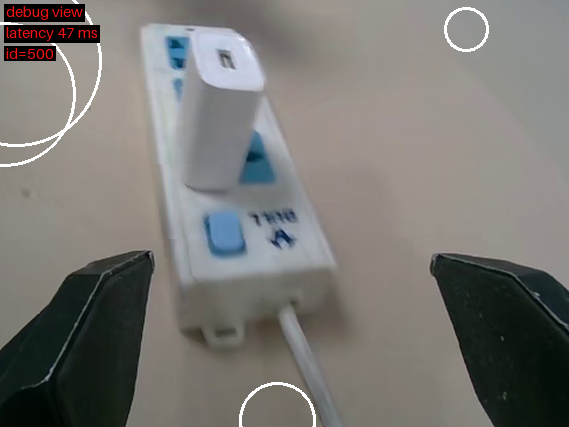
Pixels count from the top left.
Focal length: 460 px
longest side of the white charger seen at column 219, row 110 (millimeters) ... 62
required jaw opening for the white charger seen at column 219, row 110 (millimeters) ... 28
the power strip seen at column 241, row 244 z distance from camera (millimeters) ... 166
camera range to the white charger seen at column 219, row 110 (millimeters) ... 160
